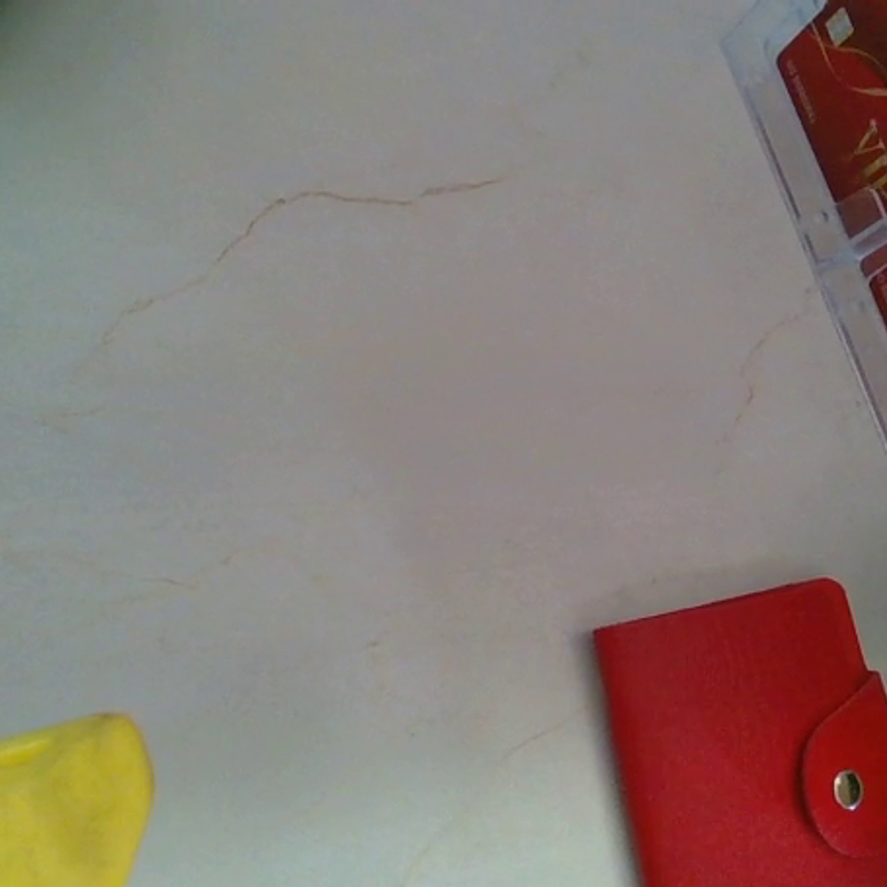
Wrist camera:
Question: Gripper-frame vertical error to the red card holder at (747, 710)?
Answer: down: 7.5 cm

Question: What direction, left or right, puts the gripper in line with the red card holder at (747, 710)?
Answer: right

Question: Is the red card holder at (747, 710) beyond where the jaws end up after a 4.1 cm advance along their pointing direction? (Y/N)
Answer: Y

